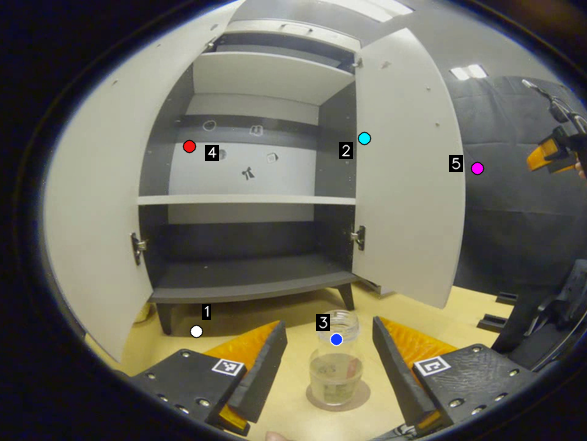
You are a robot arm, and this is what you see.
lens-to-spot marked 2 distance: 403 millimetres
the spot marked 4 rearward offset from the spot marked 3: 381 millimetres
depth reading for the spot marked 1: 351 millimetres
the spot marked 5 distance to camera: 668 millimetres
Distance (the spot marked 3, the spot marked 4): 677 millimetres
